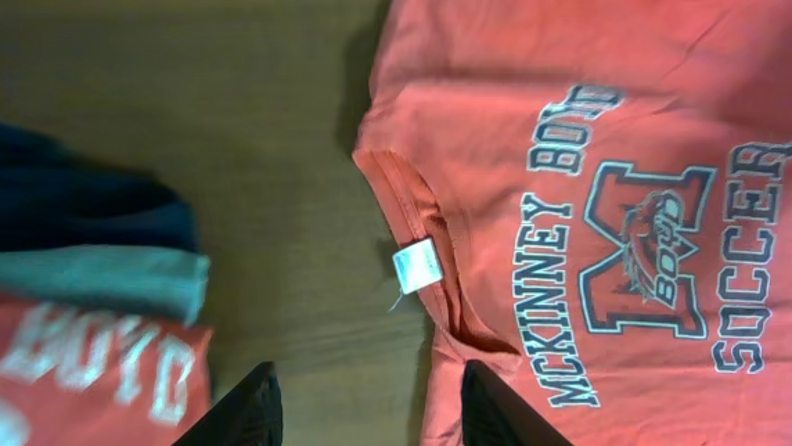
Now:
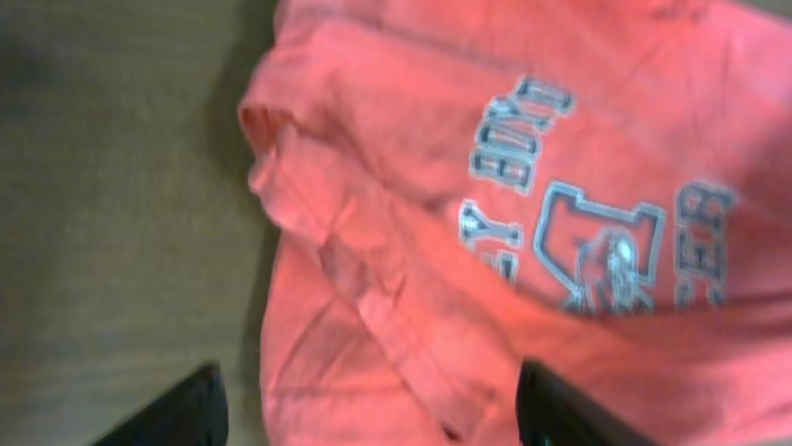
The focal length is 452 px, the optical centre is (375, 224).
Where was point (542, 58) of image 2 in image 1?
[592, 57]
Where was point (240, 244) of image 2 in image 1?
[367, 244]
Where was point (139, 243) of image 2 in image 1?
[307, 251]
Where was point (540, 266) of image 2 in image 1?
[589, 232]
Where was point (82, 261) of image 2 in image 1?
[277, 266]
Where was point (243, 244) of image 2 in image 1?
[368, 244]
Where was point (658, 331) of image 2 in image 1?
[699, 273]
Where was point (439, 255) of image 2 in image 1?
[505, 236]
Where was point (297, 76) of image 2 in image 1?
[390, 124]
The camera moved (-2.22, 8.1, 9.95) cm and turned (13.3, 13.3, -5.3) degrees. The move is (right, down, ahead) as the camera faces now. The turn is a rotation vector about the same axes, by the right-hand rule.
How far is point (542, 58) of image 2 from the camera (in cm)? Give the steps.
Same point in image 1: (592, 57)
Lens distortion: small
Without the rotation = (592, 57) rotated by (-13.3, -13.3, 5.3) degrees = (474, 190)
Disparity in y = 190 − 58 = 132 px
Pixels from centre = 190 − 224 = -34 px
Depth = (focal length × move down − pixels from centre × move ahead) / disparity = (452 × 8.1 − (-34) × 9.95) / 132 = (3661.2 − (-338.3)) / 132 = 3999.5 / 132 = 30.3 cm
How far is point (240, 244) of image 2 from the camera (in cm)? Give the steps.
Same point in image 1: (367, 244)
Lens distortion: small
Without the rotation = (367, 244) rotated by (-13.3, -13.3, 5.3) degrees = (250, 349)
Disparity in y = 349 − 244 = 105 px
Pixels from centre = 349 − 224 = 125 px
Depth = (focal length × move down − pixels from centre × move ahead) / disparity = (452 × 8.1 − 125 × 9.95) / 105 = (3661.2 − 1243.75) / 105 = 2417.45 / 105 = 23.0 cm
